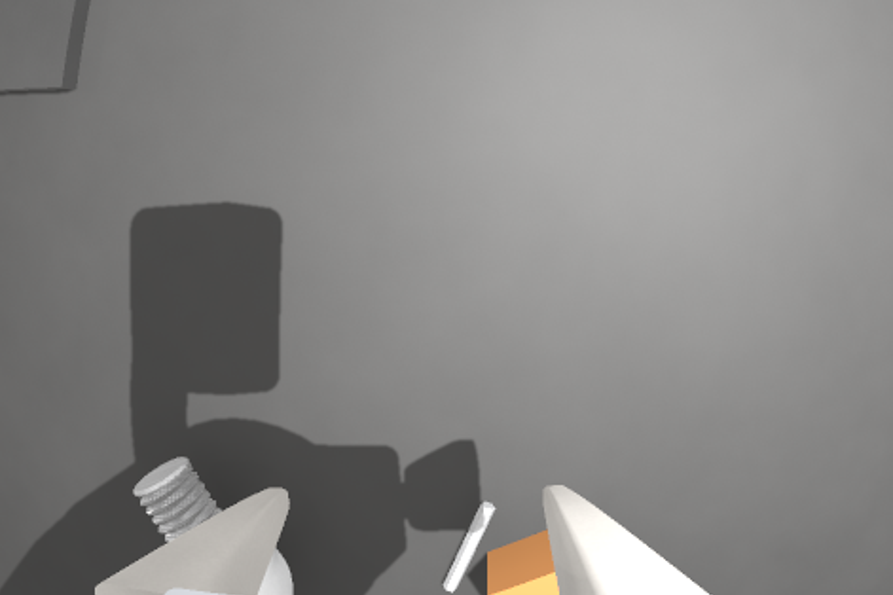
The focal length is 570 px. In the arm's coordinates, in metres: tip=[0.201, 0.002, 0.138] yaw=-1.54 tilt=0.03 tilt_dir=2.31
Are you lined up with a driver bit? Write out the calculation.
Driver bit: pixel (469, 546)
Spot straight below the gripper: (434, 388)
Gap right in the picture: about 0.010 m
Gap up in the picture: about -0.065 m
Picture right, in the arm's axes = (cos(yaw), sin(yaw)) = (cos(-1.54), sin(-1.54)) = (0.031, -1.000)
Picture up, in the arm's axes = (-sin(yaw), cos(yaw)) = (1.000, 0.031)
Move = gap right * picture right + gap up * picture up = 0.010 * (0.031, -1.000) + (-0.065) * (1.000, 0.031) = (-0.065, -0.012) m
New position = tip + move = (0.201, 0.002) + (-0.065, -0.012) = (0.136, -0.010) m
Length of the move = sqrt((-0.065)^2 + (-0.012)^2) = 0.066 m
Lined up (within 0.02 m)? 0.066 >= 0.02, so no
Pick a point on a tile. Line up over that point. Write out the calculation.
Tile: pixel (19, 29)
Spot straight below the gripper: (434, 388)
Gap right in the picture: about -0.159 m
Gap up in the picture: about 0.148 m
Picture right, in the arm's axes = (cos(yaw), sin(yaw)) = (cos(-1.54), sin(-1.54)) = (0.031, -1.000)
Picture up, in the arm's axes = (-sin(yaw), cos(yaw)) = (1.000, 0.031)
Move = gap right * picture right + gap up * picture up = -0.159 * (0.031, -1.000) + 0.148 * (1.000, 0.031) = (0.143, 0.164) m
New position = tip + move = (0.201, 0.002) + (0.143, 0.164) = (0.344, 0.166) m
Length of the move = sqrt(0.143^2 + 0.164^2) = 0.218 m
Lined up to begin with (within 0.02 m)? 0.218 >= 0.02, so no
